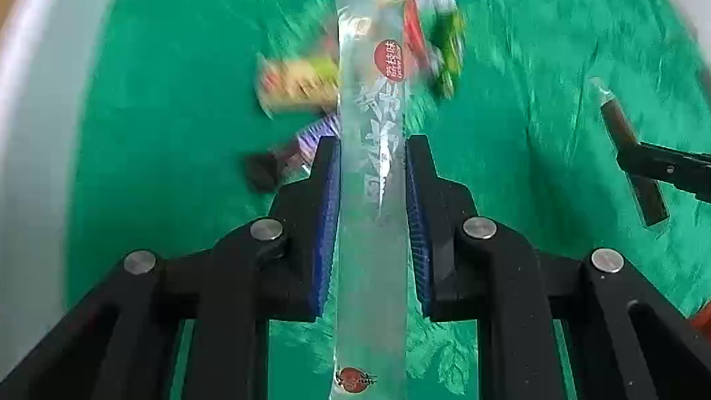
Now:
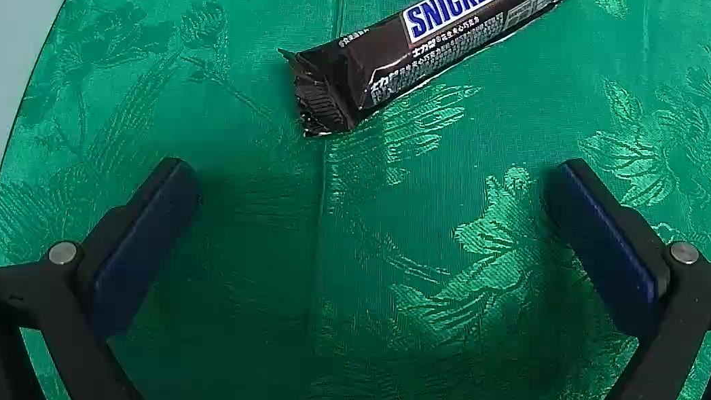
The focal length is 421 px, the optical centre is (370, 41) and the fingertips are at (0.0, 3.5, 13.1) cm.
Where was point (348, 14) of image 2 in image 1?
[273, 132]
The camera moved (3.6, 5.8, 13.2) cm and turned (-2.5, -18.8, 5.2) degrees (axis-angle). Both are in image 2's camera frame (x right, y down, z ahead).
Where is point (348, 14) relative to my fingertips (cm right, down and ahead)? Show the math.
In image 1: (273, 132)
Lens distortion: small
Corrected for the turn = (273, 132) rotated by (2.5, 18.8, -5.2) degrees = (421, 113)
Disparity in y = 113 - 14 = 99 px
Pixels from centre = 113 - 41 = 72 px
Depth = (focal length · move down - pixels from centre · move ahead) / disparity = (421 · 5.8 - 72 · 13.2) / 99 = (2441.8 - 950.4) / 99 = 1491.4 / 99 = 15.1 cm
Right of the camera = (x - centre x) · depth / focal length = (348 - 370) · 15.1 / 421 = -0.8 cm
Down from the camera = (y - centre y) · depth / focal length = (14 - 41) · 15.1 / 421 = -1.0 cm
From the fingertips = (right, down, depth) - fingertips = (-0.8, -1.0, 15.1) - (0.0, 3.5, 13.1) = (-0.8, -4.5, 2.0) cm
Would closing now pinch that exact spot? no
